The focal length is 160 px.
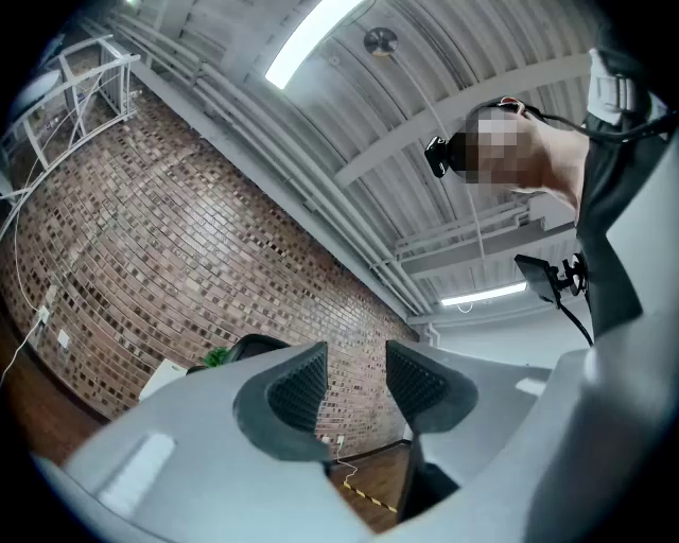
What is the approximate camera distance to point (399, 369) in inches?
3.31

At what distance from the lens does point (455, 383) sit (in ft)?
0.16

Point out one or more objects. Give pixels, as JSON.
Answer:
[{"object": "chair", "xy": [255, 345]}]

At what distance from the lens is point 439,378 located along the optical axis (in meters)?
0.06

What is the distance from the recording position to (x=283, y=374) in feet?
0.20

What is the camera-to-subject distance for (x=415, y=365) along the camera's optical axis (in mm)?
70

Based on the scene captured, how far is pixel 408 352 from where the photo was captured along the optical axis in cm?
7.8

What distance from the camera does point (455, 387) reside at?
1.86 inches

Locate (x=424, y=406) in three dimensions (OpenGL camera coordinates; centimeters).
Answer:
(4.3, -6.9, -6.0)

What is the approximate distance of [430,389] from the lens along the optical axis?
5.9 centimetres
